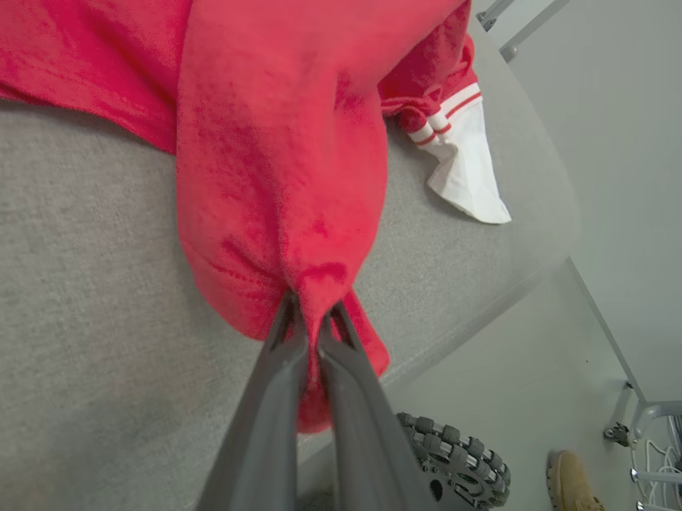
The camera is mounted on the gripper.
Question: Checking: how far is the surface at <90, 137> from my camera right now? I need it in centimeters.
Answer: 15.0 cm

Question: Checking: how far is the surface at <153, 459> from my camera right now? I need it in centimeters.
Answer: 13.2 cm

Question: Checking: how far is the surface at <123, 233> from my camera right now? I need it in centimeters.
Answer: 14.9 cm

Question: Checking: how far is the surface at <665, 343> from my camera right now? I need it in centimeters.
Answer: 109.6 cm

